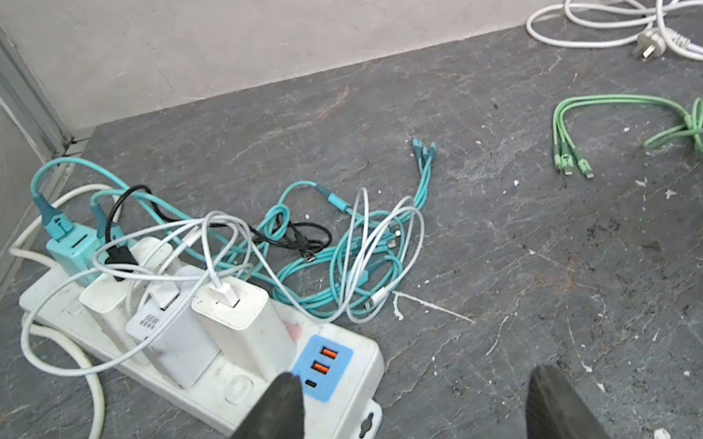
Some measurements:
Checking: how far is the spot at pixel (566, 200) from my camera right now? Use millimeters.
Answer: 396 millimeters
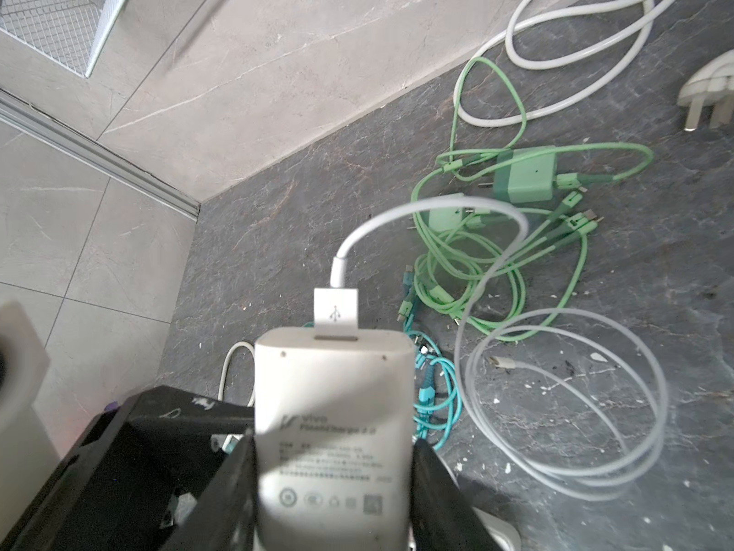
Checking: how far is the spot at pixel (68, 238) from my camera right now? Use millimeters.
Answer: 564 millimeters
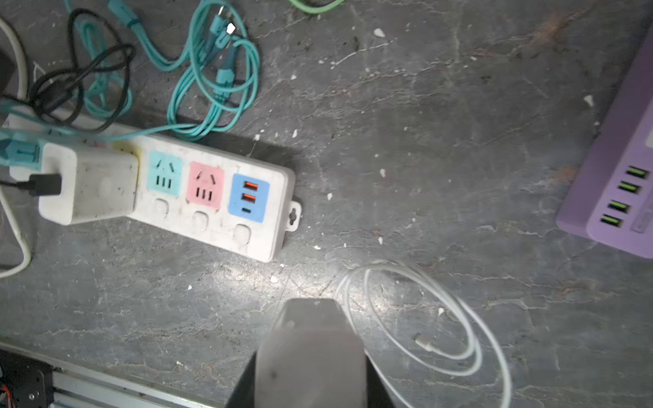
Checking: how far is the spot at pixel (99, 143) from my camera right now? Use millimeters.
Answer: 246 millimeters
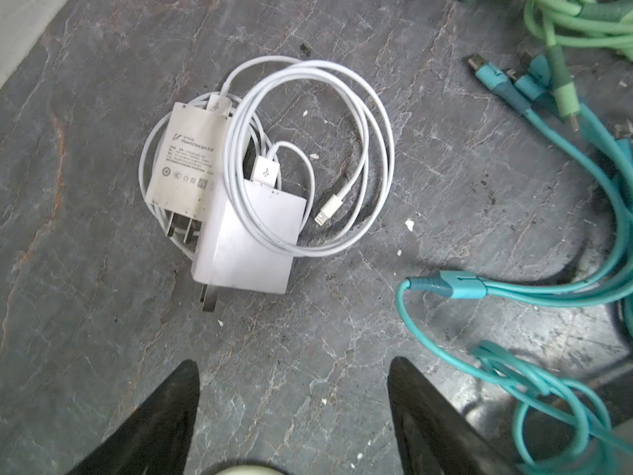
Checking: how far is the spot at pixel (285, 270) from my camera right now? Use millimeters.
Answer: 144 millimeters
